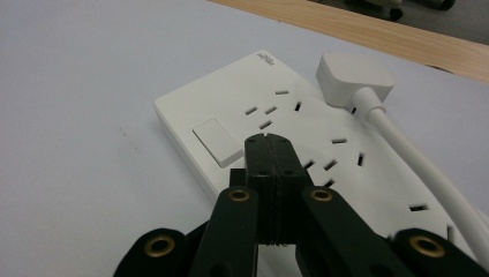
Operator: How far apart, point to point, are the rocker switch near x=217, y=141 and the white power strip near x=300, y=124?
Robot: 45 mm
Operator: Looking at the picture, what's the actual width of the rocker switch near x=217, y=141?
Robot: 14 mm
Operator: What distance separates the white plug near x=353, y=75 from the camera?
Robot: 133 mm
